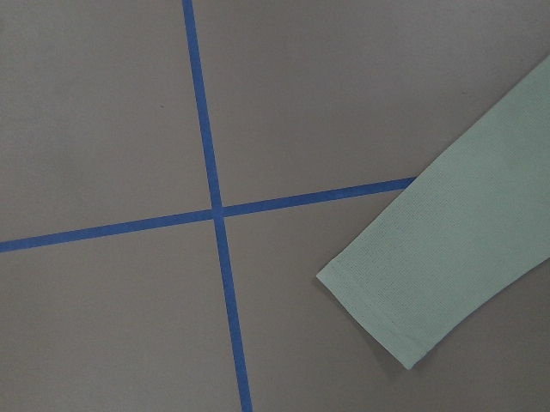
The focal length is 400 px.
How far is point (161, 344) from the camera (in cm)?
37.7
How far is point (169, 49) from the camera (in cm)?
39.8
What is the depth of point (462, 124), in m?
0.387
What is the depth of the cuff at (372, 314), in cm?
36.4
